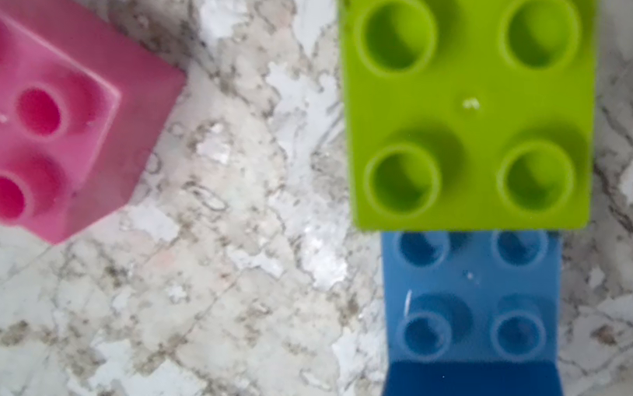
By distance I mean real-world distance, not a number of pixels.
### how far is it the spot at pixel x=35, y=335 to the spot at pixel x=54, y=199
The distance is about 5.2 centimetres.

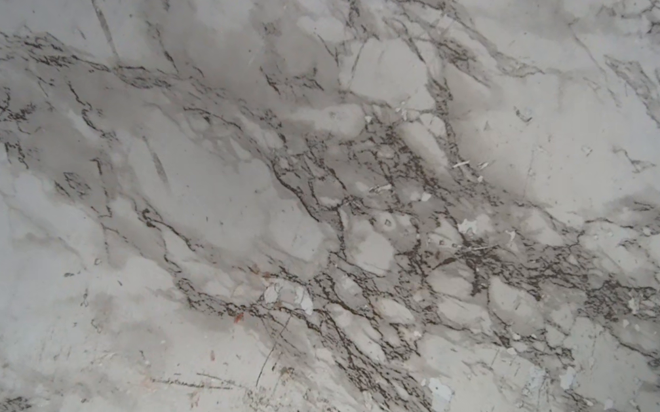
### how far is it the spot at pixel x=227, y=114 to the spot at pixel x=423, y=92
The distance is about 11.7 centimetres.

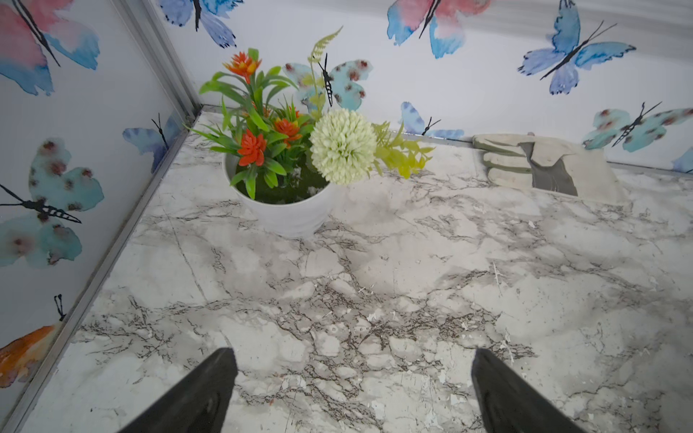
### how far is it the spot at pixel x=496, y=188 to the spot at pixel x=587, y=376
The distance is about 26.3 centimetres.

